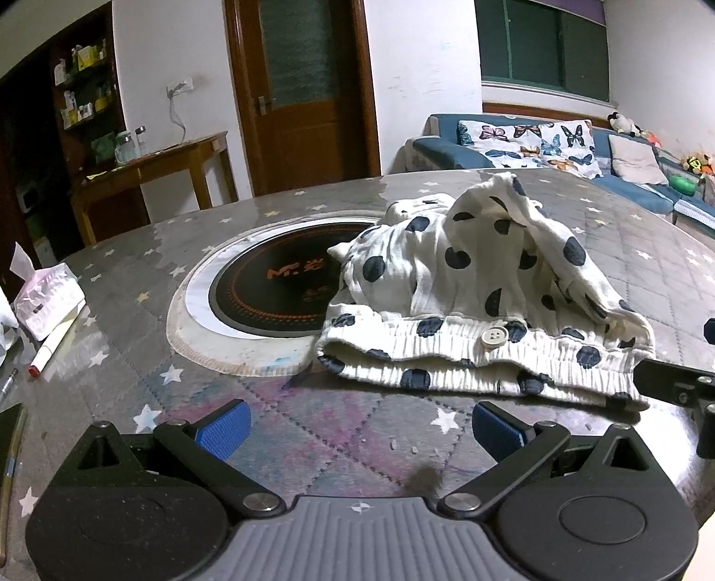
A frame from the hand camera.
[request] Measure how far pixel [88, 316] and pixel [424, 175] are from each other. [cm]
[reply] 61.4 cm
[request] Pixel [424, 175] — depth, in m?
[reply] 0.644 m
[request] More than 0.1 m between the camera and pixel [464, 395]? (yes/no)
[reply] Yes
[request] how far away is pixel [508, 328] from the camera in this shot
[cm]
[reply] 20.3 cm
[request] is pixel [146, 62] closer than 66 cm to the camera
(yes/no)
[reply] No
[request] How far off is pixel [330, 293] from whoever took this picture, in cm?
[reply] 30.9 cm
